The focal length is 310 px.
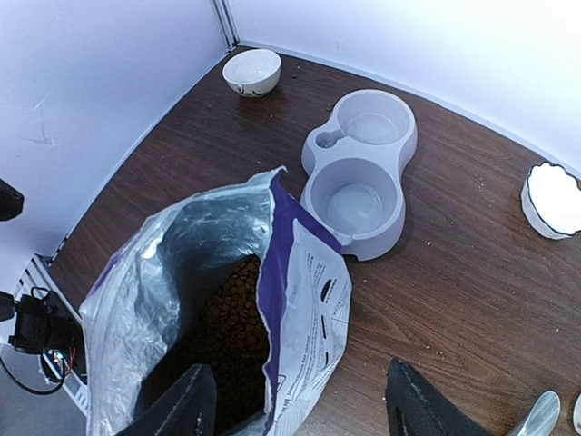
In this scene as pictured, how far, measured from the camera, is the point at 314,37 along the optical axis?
61.1cm

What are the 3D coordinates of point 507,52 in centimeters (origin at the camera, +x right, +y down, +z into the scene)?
(36.1, -27.8, 38.7)

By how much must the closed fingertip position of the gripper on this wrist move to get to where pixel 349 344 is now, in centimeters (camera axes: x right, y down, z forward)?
(7.0, 11.6, 28.8)

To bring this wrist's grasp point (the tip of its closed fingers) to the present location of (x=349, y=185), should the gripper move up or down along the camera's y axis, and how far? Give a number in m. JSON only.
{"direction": "up", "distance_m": 0.101}

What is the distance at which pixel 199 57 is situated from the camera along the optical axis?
69.5cm

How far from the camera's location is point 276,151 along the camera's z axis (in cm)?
53.1

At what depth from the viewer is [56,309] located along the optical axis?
43.5 centimetres

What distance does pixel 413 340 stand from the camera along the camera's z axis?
371 mm

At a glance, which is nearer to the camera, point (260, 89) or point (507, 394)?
point (507, 394)

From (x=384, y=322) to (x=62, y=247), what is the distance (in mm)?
612

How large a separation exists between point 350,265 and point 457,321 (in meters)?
0.175

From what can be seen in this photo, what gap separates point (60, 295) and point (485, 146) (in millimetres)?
851

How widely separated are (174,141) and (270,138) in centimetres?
20.1

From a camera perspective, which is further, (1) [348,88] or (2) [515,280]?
(1) [348,88]

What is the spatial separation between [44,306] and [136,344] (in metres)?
0.413

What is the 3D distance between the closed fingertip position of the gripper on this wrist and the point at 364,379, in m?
0.321

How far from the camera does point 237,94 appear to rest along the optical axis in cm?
61.4

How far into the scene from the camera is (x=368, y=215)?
0.454m

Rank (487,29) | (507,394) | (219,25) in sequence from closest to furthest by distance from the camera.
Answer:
(507,394)
(487,29)
(219,25)

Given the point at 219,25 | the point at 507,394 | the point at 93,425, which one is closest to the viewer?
the point at 93,425

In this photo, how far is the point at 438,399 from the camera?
6.5 cm

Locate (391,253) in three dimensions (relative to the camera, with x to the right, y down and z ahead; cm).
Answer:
(14.0, 5.5, 42.8)

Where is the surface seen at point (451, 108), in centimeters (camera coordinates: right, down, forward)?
(31.3, -21.4, 53.6)

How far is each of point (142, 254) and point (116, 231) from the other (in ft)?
1.452

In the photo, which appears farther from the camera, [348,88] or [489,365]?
[348,88]

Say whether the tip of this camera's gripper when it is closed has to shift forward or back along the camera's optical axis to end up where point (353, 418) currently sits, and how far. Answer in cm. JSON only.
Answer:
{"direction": "forward", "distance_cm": 24.3}

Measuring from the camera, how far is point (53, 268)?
485 mm
